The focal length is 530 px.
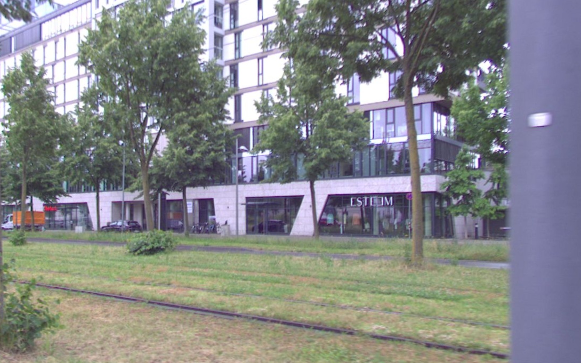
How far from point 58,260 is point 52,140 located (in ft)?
28.7

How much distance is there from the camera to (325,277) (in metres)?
13.3

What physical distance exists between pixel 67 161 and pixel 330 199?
2102 cm

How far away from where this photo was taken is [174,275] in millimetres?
13154

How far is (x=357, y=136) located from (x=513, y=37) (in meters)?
27.3

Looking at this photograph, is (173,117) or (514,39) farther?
(173,117)

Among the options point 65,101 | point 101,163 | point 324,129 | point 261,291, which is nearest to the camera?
point 261,291

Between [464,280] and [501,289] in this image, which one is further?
[464,280]

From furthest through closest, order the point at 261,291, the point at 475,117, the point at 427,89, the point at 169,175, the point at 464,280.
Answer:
1. the point at 169,175
2. the point at 475,117
3. the point at 427,89
4. the point at 464,280
5. the point at 261,291

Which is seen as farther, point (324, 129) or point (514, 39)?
point (324, 129)

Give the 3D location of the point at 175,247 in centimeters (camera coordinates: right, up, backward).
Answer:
(-440, -242, -1978)

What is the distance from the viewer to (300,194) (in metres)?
45.7

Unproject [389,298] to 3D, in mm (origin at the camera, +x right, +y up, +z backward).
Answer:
(1719, -2015, -9626)

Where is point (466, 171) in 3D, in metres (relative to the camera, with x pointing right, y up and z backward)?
(12.19, 0.66, -39.46)

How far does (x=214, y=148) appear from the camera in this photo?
114 ft

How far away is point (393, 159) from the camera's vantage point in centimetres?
4601

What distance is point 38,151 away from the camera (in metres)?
24.4

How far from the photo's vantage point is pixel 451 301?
9.21 meters

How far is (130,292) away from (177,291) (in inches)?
36.5

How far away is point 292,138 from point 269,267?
1302cm

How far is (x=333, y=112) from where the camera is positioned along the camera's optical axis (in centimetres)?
2879

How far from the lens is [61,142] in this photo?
26.5m

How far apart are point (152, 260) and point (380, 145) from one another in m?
26.7
